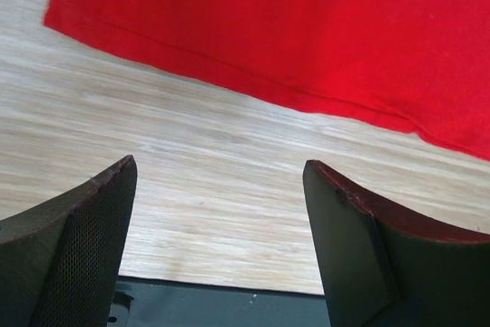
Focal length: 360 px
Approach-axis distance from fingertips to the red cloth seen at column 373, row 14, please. Still 6.9 centimeters.
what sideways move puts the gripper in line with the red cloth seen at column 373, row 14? Roughly 7.3 centimeters right for the red cloth seen at column 373, row 14.
